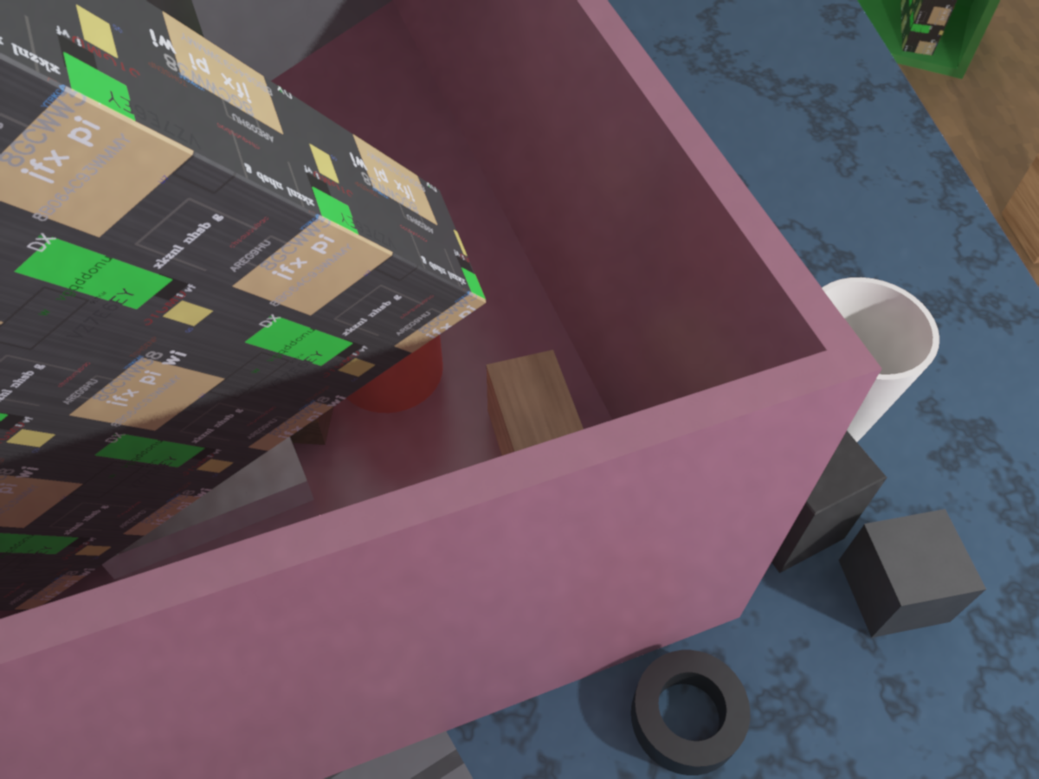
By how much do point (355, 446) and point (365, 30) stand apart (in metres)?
0.397

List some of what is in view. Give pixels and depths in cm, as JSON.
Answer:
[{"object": "block", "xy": [910, 573], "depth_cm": 44.7}]

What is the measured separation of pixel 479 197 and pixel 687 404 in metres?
0.393

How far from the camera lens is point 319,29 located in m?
0.504

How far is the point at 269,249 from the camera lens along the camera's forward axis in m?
0.289

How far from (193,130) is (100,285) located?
60 millimetres

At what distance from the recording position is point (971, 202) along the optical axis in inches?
25.80

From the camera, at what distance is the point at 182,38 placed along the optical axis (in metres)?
0.271

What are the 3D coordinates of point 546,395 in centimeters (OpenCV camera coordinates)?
(1.5, 0.3, 49.6)

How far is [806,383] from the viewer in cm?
29.4

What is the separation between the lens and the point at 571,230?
51.1 cm

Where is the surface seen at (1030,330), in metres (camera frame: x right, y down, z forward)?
(0.327, -0.038, 0.590)

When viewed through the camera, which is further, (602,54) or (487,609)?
(602,54)

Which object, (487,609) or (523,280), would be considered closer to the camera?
(487,609)

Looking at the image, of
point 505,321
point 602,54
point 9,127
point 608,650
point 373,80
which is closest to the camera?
point 9,127

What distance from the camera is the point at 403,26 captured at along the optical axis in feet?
2.489

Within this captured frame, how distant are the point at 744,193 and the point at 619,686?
251 mm

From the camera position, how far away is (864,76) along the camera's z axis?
73.5 centimetres
